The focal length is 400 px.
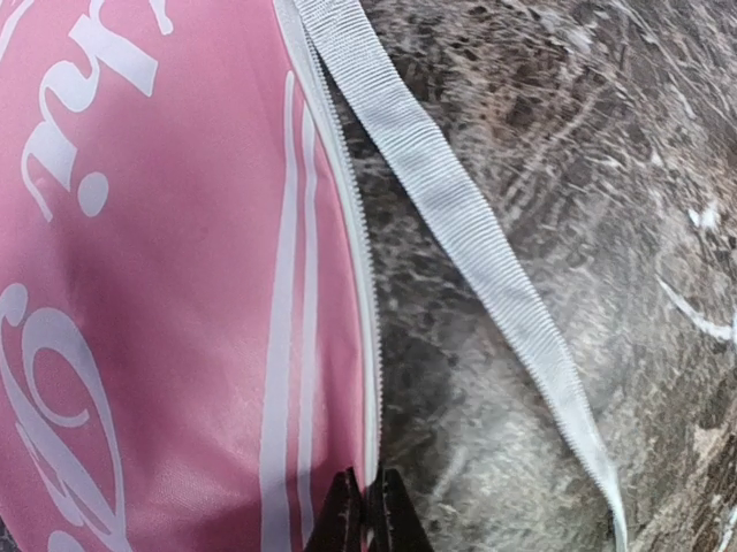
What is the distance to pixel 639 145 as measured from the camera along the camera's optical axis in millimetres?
105

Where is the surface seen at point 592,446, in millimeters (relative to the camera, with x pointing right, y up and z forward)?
(69, -50, 95)

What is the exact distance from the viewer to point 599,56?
110 mm

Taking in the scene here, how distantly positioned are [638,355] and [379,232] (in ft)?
0.286

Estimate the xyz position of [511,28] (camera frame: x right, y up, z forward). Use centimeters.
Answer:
(5.4, 8.7, 11.2)

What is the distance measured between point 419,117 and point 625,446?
0.388 feet

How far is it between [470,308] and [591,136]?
70mm

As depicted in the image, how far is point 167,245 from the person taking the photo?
0.305ft

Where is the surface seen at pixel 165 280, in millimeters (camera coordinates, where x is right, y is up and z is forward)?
(-49, -1, 93)

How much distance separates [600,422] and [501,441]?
3.2 centimetres

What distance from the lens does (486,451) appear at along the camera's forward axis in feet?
0.316

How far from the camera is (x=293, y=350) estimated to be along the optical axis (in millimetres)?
92

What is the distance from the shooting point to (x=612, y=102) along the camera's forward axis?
0.108 m

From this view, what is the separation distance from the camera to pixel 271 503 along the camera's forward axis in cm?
9.1

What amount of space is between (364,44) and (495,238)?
0.072 metres

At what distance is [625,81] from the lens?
0.108 metres

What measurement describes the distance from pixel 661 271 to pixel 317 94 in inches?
4.57

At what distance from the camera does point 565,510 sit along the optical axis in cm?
9.3
